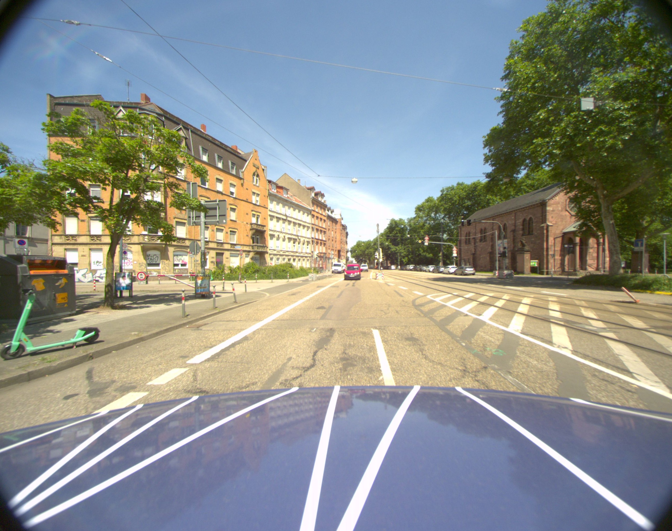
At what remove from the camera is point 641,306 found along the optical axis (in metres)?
8.22

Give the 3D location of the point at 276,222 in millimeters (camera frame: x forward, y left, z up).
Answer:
(43522, 11233, 8385)

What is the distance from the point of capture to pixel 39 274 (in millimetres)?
6381

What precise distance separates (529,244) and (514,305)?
32.2 m

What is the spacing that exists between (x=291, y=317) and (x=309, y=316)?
0.61 m

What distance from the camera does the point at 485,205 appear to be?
53.3 meters

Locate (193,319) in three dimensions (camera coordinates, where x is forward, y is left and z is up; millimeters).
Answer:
(7501, 4589, -1643)

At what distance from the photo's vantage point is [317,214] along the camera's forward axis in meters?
58.3

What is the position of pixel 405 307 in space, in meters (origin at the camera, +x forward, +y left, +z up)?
(8.33, -2.40, -1.40)

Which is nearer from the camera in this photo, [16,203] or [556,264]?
[16,203]

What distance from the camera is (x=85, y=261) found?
24.4 meters

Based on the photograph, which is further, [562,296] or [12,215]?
[562,296]

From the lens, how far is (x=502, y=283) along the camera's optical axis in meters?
17.6

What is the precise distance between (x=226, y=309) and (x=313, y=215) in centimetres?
4869

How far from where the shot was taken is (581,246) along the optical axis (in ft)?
101

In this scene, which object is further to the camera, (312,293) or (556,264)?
(556,264)

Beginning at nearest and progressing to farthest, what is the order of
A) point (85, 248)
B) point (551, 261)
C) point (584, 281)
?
point (584, 281), point (85, 248), point (551, 261)

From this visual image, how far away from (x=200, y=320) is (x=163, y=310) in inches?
98.8

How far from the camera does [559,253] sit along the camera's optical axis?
100ft

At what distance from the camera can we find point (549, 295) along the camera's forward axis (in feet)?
35.5

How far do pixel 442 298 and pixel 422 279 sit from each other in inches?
498

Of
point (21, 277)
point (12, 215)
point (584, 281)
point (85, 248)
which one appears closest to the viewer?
point (21, 277)

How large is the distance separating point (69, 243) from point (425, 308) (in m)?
34.6
